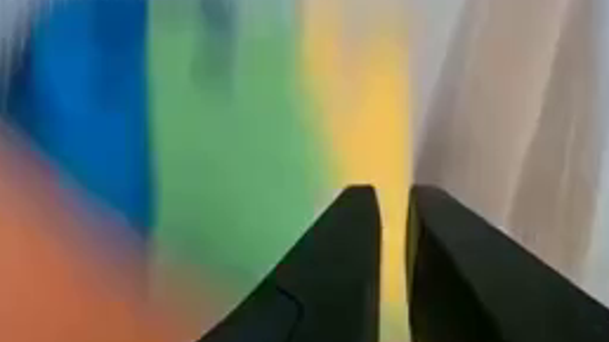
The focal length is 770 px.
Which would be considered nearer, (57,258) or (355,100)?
(57,258)

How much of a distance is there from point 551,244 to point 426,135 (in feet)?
0.217

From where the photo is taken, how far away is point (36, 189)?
0.192 meters

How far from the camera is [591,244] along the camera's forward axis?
0.934 feet

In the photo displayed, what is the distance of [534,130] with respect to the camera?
10.71 inches

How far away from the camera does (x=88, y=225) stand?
0.198m

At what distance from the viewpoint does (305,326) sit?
0.221 ft

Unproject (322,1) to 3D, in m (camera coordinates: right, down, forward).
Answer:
(0.006, -0.052, 0.231)

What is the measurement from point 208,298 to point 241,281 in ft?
0.034

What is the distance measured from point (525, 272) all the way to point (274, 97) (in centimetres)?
15.1

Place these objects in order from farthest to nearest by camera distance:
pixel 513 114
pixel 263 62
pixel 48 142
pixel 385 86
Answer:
pixel 513 114, pixel 385 86, pixel 263 62, pixel 48 142

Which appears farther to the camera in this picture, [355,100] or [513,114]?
[513,114]

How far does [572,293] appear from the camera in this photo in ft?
0.241

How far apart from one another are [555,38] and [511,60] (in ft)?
0.080

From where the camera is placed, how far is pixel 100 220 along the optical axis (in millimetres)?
199

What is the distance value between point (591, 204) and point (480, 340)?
22.4 cm

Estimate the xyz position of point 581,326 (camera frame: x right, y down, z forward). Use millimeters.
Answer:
(24, 13, 67)

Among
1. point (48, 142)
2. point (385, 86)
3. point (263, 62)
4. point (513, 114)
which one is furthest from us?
point (513, 114)

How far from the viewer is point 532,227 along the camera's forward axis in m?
0.271

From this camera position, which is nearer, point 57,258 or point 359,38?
point 57,258

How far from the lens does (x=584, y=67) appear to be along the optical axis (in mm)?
284

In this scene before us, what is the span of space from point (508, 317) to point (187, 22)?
6.21 inches

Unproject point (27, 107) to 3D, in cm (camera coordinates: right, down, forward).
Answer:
(-6.8, -1.6, 19.1)
